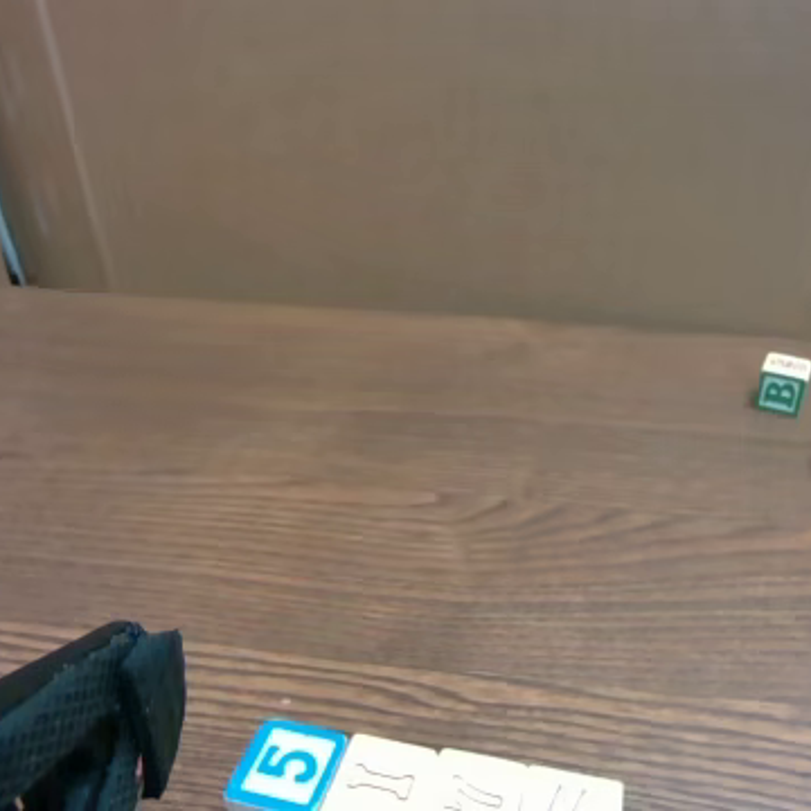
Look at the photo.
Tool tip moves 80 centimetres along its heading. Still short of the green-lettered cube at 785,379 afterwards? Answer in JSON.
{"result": false}

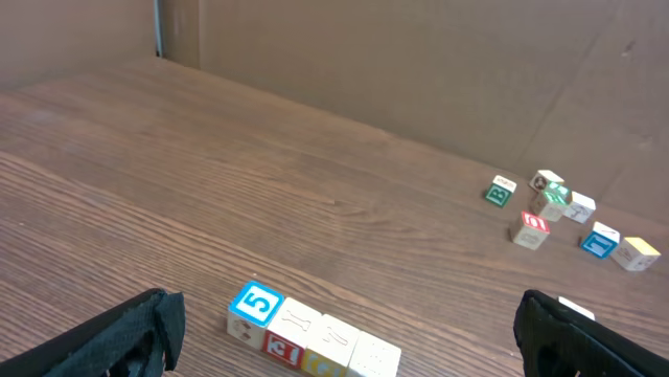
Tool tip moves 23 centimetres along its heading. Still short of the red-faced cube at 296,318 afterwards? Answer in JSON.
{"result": false}

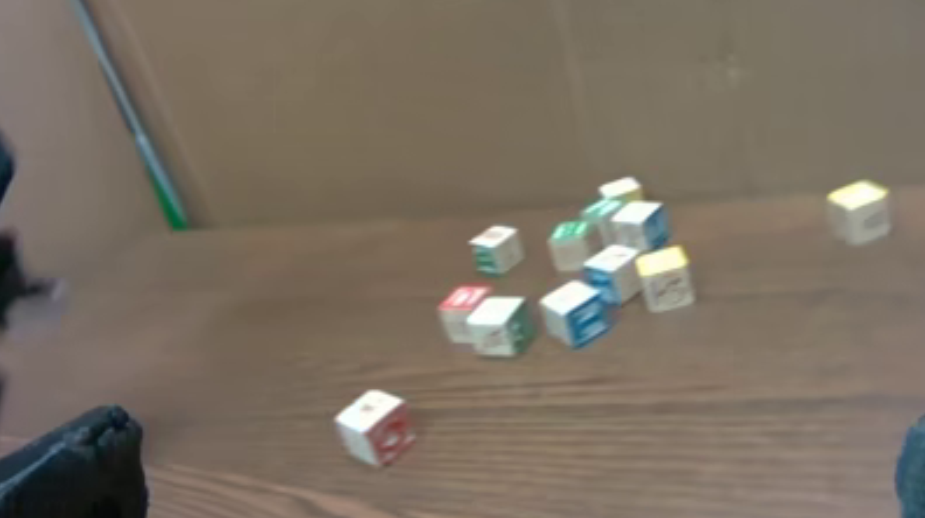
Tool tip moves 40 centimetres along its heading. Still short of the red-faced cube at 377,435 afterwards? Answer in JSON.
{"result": false}

